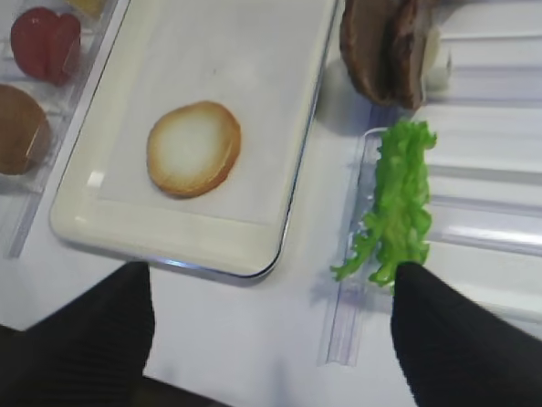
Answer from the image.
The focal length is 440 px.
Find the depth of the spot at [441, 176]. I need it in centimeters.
33.7
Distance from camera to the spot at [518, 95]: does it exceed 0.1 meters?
yep
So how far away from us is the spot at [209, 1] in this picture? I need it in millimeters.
489
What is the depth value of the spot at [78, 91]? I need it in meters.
0.527
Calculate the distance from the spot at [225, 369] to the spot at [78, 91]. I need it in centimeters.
36.7
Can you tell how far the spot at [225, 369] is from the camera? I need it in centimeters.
35.6
